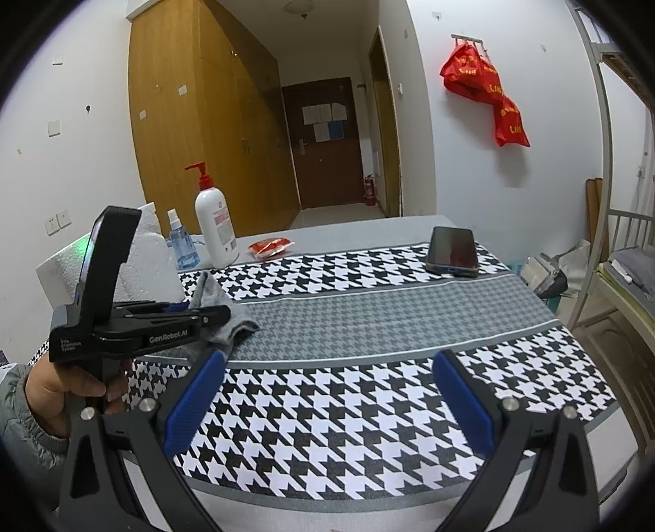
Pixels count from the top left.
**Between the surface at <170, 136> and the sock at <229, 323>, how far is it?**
Approximately 1.58 m

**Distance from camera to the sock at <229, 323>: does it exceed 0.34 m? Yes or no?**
No

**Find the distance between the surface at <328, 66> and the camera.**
Approximately 2.75 m

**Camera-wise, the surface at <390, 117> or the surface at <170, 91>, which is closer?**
The surface at <170, 91>

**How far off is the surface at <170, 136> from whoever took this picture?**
Approximately 1.16 m

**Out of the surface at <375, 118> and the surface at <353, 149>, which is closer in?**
The surface at <375, 118>

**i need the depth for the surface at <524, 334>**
Approximately 0.19 m

